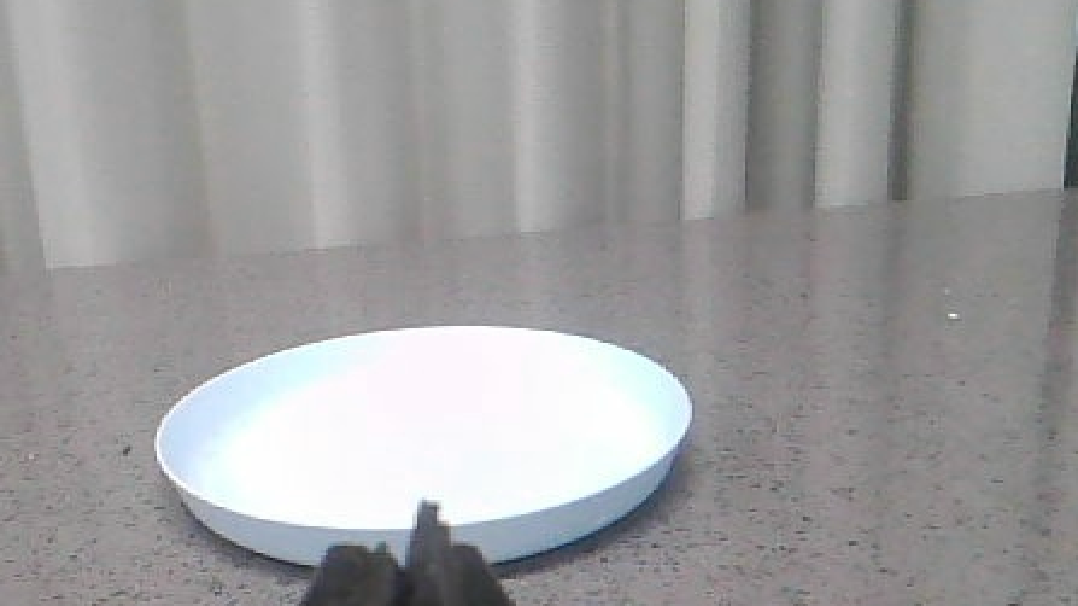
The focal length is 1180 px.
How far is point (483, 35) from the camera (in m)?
0.730
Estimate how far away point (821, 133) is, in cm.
76.4
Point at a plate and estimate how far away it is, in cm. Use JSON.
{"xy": [536, 435], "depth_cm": 43.7}
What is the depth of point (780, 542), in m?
0.348
